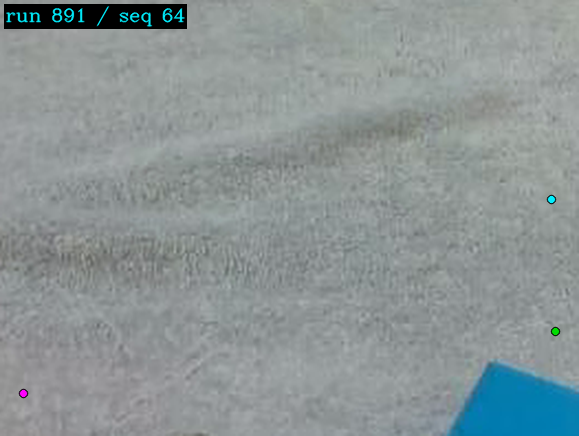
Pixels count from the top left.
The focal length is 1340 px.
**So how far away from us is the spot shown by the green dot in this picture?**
~40.0 cm.

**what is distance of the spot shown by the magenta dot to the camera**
~42.0 cm.

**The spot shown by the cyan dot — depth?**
~43.7 cm.

